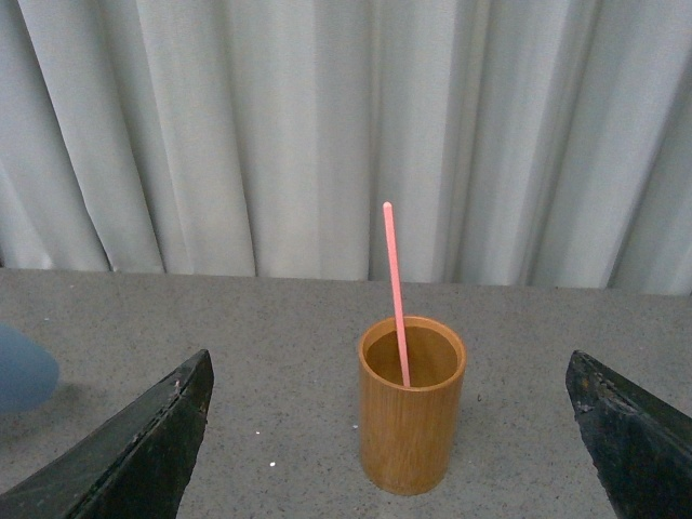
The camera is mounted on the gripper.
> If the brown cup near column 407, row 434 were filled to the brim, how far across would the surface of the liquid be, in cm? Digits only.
7
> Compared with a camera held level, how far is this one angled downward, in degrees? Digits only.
31
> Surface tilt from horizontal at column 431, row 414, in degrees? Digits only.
89
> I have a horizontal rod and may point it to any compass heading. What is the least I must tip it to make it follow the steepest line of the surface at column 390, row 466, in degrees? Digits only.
88
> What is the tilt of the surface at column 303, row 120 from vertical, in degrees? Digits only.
0
